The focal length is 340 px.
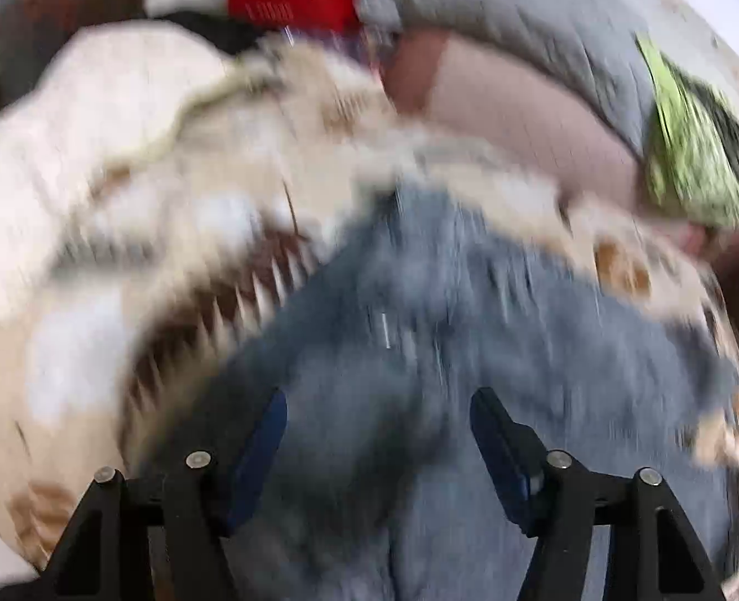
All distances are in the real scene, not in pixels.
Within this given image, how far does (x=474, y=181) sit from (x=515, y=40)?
0.996ft

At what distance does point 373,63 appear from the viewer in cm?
49.9

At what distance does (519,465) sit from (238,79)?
0.501m

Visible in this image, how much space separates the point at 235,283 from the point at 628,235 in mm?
605

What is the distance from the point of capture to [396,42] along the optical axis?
0.474 metres

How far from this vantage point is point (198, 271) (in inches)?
7.39

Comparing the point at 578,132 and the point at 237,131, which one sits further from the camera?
the point at 578,132

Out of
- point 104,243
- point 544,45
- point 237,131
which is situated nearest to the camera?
point 104,243

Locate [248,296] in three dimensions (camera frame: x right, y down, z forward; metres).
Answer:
(-0.079, -0.003, 0.214)

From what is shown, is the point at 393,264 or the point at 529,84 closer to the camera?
the point at 393,264

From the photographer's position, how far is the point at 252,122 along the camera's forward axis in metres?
0.353

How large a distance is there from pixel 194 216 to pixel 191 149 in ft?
0.537

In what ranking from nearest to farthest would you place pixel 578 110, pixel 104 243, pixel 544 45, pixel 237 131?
pixel 104 243 < pixel 237 131 < pixel 544 45 < pixel 578 110

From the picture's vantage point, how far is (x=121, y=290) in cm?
17.8

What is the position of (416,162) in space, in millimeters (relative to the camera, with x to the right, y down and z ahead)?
(56, -165, 382)

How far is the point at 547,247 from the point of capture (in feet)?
1.145

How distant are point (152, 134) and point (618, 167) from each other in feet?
2.381

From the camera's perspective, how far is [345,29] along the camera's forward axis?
453mm

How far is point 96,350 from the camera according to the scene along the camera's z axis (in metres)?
0.152

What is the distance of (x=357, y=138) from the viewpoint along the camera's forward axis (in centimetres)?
39.0

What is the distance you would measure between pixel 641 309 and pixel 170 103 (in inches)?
24.54

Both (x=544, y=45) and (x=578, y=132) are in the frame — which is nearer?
(x=544, y=45)

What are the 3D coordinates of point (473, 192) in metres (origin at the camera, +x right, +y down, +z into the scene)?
(0.121, -0.127, 0.372)
